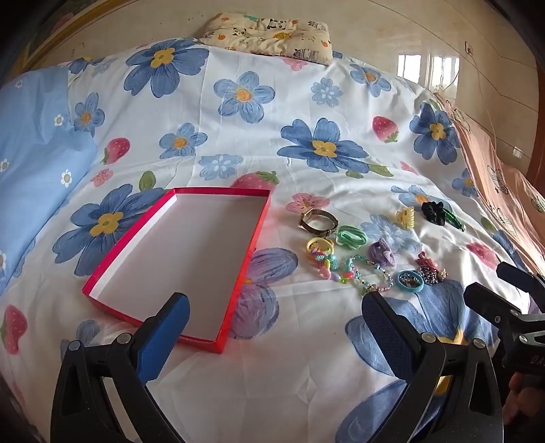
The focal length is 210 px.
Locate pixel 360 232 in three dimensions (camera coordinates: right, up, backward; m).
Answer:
(0.131, 0.001, -0.305)

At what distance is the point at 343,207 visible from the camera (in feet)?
1.23

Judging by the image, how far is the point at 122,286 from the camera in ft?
0.75

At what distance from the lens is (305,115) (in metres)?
0.58

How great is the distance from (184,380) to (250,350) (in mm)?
68

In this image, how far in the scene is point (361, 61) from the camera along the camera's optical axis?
0.56 m

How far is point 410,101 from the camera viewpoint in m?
0.58

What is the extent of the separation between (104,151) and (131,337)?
727 mm

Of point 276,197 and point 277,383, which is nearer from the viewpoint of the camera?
point 277,383

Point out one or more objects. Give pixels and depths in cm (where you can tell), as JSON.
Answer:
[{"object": "light blue pillow", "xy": [37, 156]}, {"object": "empty red box", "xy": [176, 259], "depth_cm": 27.4}, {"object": "panda-print pillow", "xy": [269, 36]}]

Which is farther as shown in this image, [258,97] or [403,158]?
[403,158]

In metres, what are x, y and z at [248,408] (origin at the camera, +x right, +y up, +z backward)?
(-0.020, -0.132, -0.116)

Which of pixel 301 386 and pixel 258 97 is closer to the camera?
pixel 301 386

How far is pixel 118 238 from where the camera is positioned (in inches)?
11.68

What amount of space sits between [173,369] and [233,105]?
60.9cm

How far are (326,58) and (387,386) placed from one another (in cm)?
79.3

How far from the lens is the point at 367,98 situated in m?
0.57

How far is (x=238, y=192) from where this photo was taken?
38.7 cm
